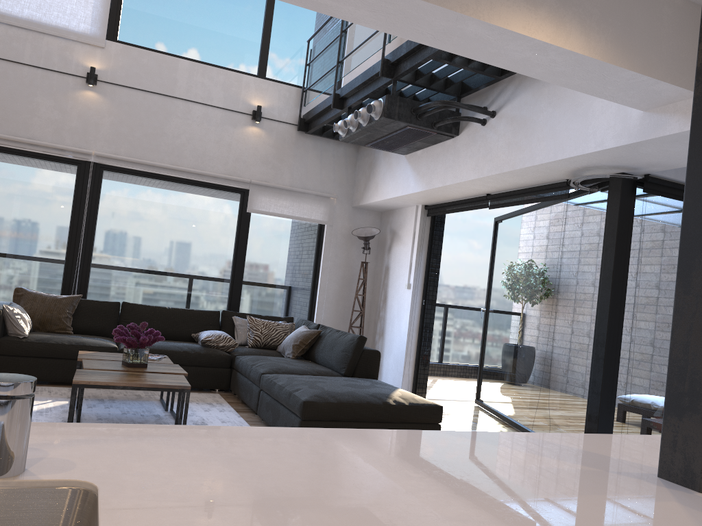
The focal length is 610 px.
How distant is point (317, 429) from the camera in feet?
4.35

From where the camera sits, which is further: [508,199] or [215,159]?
[215,159]

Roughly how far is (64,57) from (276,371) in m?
3.91

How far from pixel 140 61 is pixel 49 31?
0.87m

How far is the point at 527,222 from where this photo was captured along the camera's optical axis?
580 centimetres

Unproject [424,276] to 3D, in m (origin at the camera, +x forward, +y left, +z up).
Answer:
(6.51, -0.79, -0.04)

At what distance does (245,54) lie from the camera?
681 cm

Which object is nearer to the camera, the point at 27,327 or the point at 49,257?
the point at 27,327

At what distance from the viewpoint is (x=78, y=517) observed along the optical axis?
0.84m

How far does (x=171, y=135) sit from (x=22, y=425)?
19.7 feet

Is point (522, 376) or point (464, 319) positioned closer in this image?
point (522, 376)

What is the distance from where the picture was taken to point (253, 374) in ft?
15.7

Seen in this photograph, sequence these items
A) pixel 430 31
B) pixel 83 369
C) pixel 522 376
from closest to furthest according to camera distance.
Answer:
pixel 430 31
pixel 83 369
pixel 522 376

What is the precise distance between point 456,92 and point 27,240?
4.35m

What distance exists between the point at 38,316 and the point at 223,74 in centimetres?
318

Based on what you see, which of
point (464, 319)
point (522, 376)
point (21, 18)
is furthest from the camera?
point (464, 319)

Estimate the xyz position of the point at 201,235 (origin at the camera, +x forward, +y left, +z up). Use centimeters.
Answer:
(665, 164, 41)

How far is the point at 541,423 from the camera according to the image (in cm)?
500

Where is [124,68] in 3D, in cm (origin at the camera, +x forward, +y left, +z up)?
(625, 233, 209)

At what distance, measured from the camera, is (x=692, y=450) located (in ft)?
3.89

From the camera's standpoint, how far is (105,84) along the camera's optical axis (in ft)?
20.3

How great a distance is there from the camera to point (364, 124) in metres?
5.28

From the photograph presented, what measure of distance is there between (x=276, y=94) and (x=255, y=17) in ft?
2.91
